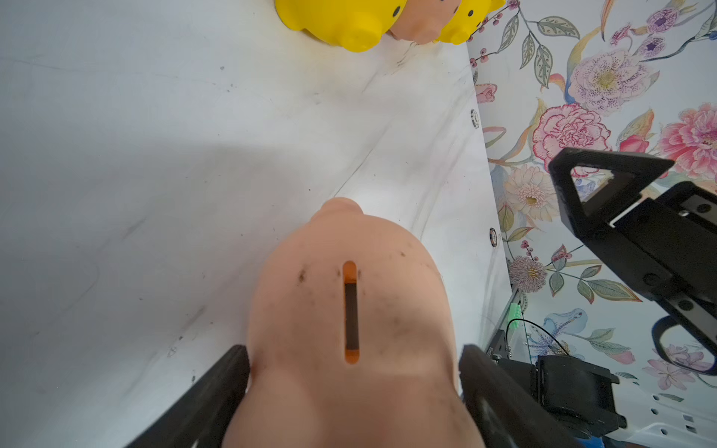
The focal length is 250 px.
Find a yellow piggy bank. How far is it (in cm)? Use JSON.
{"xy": [349, 24], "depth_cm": 17.9}
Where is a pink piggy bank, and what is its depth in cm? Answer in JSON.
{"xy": [424, 17], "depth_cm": 26.7}
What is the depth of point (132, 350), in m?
0.116
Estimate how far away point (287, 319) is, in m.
0.080
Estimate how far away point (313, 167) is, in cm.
20.8
